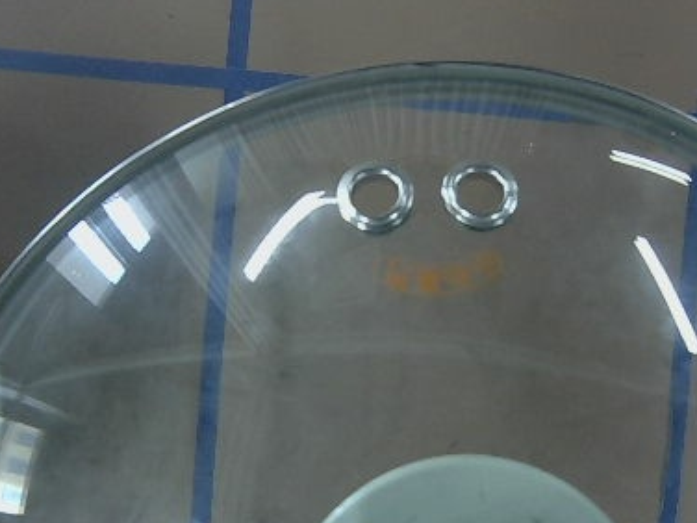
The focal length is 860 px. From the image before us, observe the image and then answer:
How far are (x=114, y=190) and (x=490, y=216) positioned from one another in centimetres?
9.2

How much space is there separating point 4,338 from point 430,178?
10.5 cm

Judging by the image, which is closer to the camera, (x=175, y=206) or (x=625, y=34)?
(x=175, y=206)

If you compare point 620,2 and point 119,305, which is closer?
point 119,305

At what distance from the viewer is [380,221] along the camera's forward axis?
22.0cm

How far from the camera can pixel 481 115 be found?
0.654 feet

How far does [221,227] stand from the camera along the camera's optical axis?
0.693 ft

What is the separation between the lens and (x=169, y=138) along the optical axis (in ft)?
0.65

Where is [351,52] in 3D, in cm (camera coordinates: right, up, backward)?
(0.2, 10.3, -43.2)

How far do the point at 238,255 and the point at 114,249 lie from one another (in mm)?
31

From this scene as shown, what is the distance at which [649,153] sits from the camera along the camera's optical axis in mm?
198

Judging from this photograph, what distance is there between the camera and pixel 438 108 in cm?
19.9

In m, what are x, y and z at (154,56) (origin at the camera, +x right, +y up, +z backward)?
(-0.094, 0.100, -0.436)

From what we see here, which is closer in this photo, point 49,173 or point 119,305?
point 119,305

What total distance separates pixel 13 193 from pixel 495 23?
25.2 centimetres

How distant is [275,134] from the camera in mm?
201

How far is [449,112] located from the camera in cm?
19.9

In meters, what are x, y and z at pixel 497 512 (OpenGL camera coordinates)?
(0.027, -0.045, -0.150)

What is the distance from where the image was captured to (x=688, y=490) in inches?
16.44

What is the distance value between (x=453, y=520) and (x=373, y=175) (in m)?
0.09

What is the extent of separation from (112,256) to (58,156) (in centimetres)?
25.4
